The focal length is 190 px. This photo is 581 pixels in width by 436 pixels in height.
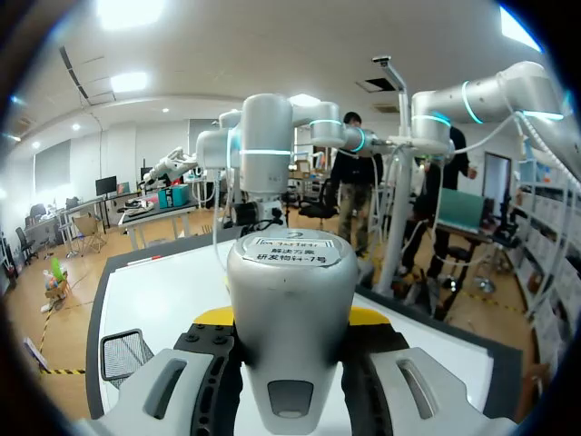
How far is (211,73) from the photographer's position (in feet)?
7.03

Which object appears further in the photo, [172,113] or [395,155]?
[172,113]

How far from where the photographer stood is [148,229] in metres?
2.89

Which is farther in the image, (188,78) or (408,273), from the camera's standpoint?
(188,78)

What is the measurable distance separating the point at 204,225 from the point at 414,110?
333.5 cm

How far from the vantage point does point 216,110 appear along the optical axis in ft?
12.48

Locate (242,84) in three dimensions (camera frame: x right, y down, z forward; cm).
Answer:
(-98.0, -261.4, 279.5)

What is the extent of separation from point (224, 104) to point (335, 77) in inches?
98.30

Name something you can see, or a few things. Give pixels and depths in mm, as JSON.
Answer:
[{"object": "probe", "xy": [290, 292], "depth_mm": 64}]

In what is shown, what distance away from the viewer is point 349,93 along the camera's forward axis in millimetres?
3072

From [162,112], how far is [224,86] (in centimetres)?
171.4

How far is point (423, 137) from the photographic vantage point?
407 mm

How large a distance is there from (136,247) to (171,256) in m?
1.09

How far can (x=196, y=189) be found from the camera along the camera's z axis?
431.3cm

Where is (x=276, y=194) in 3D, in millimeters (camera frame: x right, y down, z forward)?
(-36, -57, 362)

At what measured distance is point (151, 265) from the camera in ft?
1.63

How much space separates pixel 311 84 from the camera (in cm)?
283.7

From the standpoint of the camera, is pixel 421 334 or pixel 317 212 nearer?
pixel 421 334
